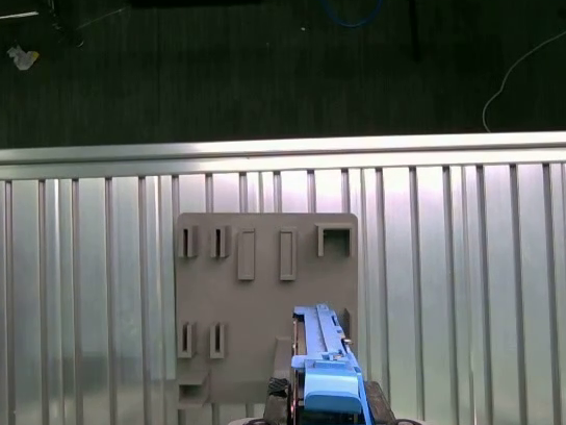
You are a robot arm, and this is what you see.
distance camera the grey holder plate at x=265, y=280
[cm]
46.7 centimeters
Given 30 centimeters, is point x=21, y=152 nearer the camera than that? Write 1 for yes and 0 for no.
0
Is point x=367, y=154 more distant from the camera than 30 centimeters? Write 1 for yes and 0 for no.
1
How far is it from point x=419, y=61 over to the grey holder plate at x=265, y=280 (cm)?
111.0 centimeters
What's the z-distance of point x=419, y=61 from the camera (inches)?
51.5 inches
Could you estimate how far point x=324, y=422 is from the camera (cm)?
12.7 centimeters
